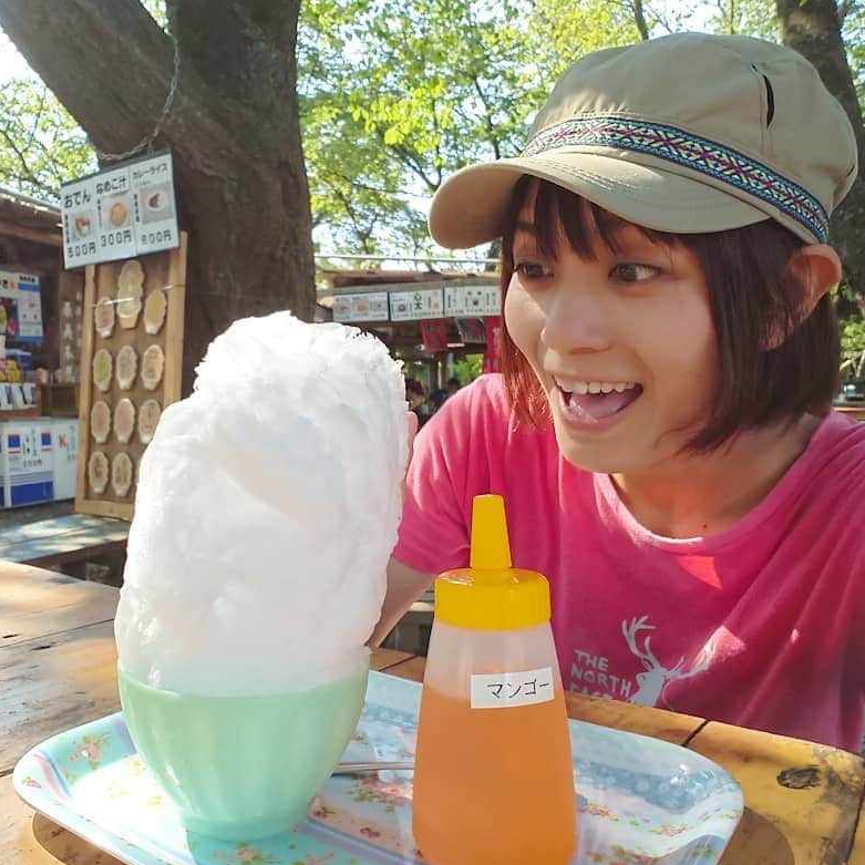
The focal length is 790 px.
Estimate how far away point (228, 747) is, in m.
0.617
